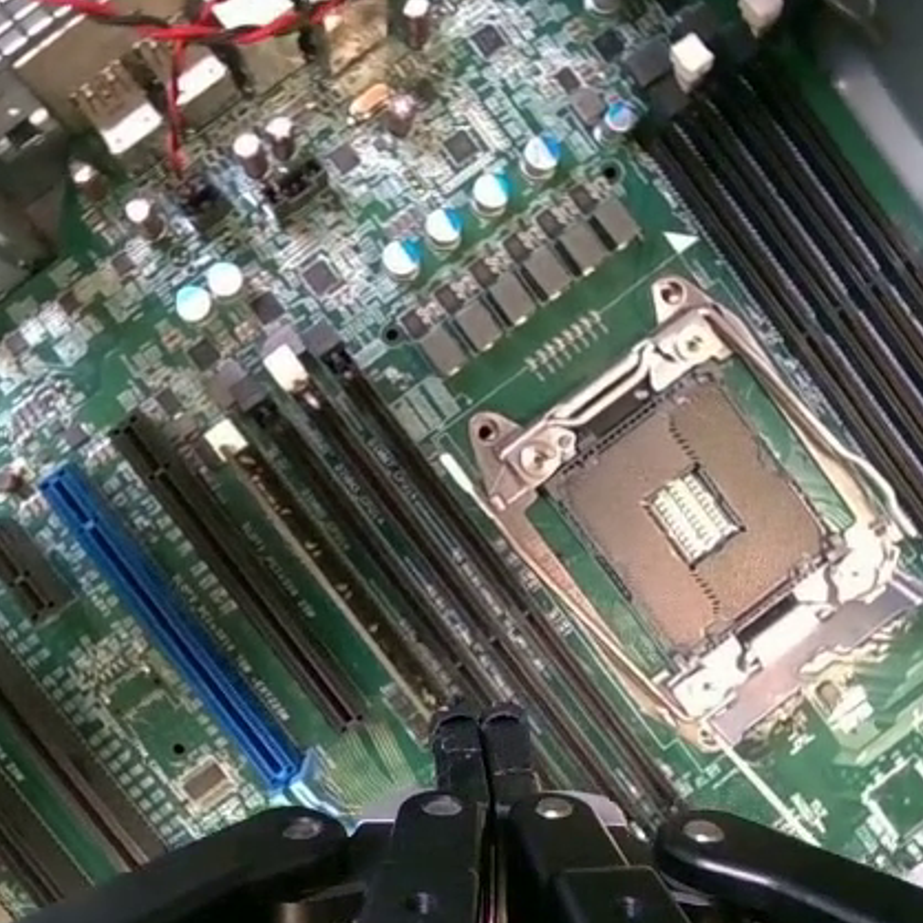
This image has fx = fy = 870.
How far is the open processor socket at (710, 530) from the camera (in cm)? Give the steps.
Physical span: about 8.5 cm
Edges: (591, 383), (816, 661)
Span in pixels = sqrt((816 - 591)^2 + (661 - 383)^2) = 358 px
Depth = focal length * physical span / span in pixels = 870 * 8.5 / 358 = 20.7 cm
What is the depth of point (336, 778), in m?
0.213
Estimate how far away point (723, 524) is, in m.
0.213
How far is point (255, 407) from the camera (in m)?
0.191
